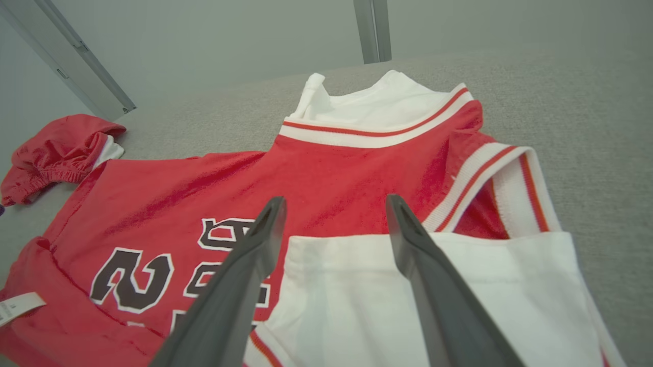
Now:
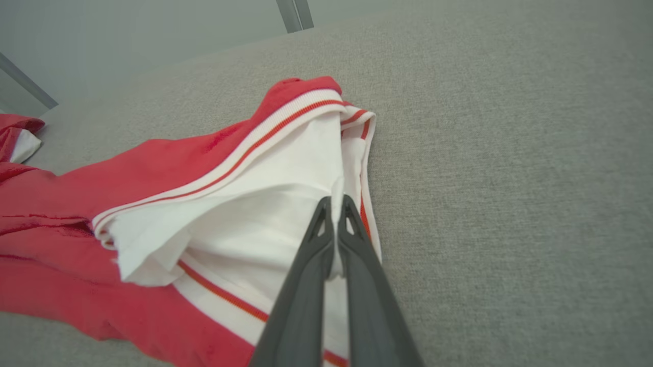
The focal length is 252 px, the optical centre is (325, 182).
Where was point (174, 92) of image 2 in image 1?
[267, 117]
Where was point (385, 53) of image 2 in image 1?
[533, 105]
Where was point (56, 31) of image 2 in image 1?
[143, 37]
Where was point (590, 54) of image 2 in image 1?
out of view
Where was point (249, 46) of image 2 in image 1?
[345, 74]
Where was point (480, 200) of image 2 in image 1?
out of view
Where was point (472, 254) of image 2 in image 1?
out of view
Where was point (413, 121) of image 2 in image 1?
[609, 211]
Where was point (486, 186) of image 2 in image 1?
out of view
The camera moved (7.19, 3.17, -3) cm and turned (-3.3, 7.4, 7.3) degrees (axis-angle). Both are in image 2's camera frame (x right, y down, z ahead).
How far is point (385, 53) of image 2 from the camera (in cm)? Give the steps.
Match in image 1: (533, 105)
Lens distortion: small
With the camera's turn undone = (533, 105) rotated by (3.3, -7.4, -7.3) degrees = (476, 74)
Shift in x = 476 - 385 = 91 px
Pixels from centre = 476 - 325 = 151 px
Depth = (focal length × move right - pixels from centre × move ahead) / shift = (252 × 7.19 - 151 × (-3)) / 91 = (1811.88 - (-453)) / 91 = 2264.88 / 91 = 24.9 cm
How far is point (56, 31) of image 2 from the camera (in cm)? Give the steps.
Match in image 1: (143, 37)
Lens distortion: too large to triangulate
Depth ≈ 69.8 cm
